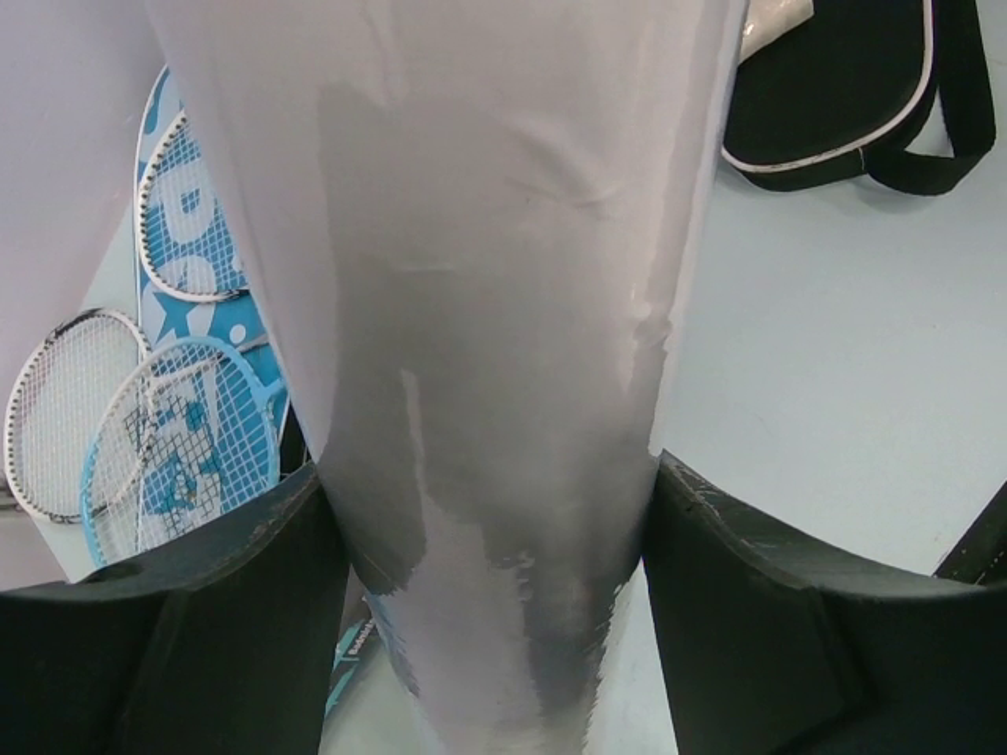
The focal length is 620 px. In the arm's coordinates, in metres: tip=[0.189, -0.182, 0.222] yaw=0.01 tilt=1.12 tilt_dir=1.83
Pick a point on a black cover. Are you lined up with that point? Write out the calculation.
Black cover: pixel (841, 77)
Going straight down, the gripper lands at: (501, 455)
Error right in the picture ≈ 0.094 m
Error up in the picture ≈ 0.192 m
Picture right, in the arm's axes = (cos(yaw), sin(yaw)) = (cos(0.01), sin(0.01)) = (1.000, 0.010)
Picture up, in the arm's axes = (-sin(yaw), cos(yaw)) = (-0.010, 1.000)
Move = error right × picture right + error up × picture up = 0.094 × (1.000, 0.010) + 0.192 × (-0.010, 1.000) = (0.092, 0.193) m
New position = tip + move = (0.189, -0.182) + (0.092, 0.193) = (0.281, 0.011) m
Distance to move = √(0.092² + 0.193²) = 0.214 m
Lined up (within 0.02 m)? 0.214 ≥ 0.02, so no
